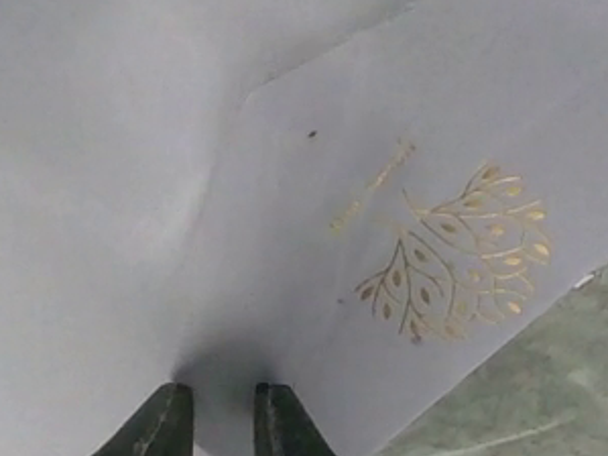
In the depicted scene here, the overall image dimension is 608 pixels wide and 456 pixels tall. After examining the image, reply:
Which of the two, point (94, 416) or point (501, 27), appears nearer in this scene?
point (501, 27)

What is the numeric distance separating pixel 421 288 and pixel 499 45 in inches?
1.53

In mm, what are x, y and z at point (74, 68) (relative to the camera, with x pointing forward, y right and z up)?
(126, -33, 23)

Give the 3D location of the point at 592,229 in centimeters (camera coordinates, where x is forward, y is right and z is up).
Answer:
(13.8, 4.4, 0.0)

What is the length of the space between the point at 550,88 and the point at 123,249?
0.223 feet

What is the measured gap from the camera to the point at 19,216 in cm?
13.5

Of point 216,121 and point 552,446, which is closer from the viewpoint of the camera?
point 216,121

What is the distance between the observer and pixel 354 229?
5.39 inches

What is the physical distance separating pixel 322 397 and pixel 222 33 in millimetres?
63

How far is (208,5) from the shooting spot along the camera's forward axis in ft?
0.403

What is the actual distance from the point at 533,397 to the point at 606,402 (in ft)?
0.042

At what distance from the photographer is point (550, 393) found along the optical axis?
0.152 m

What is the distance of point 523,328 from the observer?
0.476ft

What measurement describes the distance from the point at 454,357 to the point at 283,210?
0.127 ft

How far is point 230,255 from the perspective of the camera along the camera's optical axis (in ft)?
0.454

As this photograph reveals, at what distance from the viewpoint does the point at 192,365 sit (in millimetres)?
147

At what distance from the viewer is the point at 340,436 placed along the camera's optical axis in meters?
0.153

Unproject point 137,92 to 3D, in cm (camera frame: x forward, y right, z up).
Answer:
(12.8, -2.4, 1.9)

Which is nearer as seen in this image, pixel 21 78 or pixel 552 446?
pixel 21 78

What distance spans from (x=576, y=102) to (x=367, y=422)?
6.3 cm

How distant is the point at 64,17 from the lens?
12.3 centimetres
